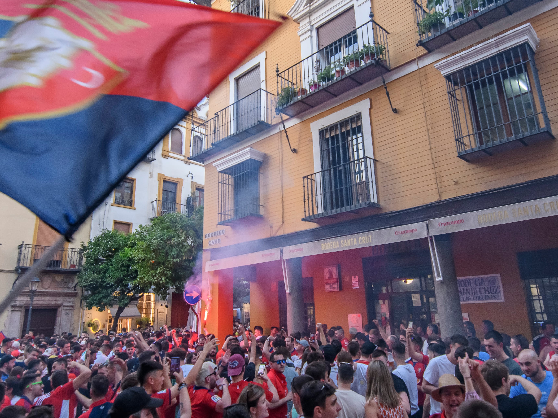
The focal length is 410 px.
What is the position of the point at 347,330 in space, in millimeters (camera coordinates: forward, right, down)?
(12882, 2169, 3816)

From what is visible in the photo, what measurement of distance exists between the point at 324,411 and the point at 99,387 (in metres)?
2.36

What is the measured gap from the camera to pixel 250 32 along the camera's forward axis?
2.96 m

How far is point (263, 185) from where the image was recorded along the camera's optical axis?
14085 millimetres

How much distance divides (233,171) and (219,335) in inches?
235

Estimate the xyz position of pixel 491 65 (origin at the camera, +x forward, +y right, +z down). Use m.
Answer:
(8.76, 4.58, -3.09)

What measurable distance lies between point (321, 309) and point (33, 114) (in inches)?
477

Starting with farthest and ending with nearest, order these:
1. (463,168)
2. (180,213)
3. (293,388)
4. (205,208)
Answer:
(180,213)
(205,208)
(463,168)
(293,388)

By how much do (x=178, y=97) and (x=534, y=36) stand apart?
8642 mm

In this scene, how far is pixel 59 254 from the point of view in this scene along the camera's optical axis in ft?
78.9

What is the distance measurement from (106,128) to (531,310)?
33.9 ft

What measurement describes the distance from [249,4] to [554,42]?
1120 centimetres

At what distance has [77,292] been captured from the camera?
77.3 ft

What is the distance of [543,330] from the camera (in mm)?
8767

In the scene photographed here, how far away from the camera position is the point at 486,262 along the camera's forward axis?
10.3 m

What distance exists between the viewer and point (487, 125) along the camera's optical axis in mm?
9186

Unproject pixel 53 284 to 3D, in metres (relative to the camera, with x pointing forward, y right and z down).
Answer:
(23.05, -12.16, 4.12)

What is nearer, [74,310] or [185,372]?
[185,372]

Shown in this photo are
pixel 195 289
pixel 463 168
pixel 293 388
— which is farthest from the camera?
pixel 195 289

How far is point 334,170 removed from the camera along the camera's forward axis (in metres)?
12.0

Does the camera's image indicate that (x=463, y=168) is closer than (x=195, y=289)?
Yes

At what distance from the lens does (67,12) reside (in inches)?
113

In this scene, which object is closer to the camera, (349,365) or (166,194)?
(349,365)
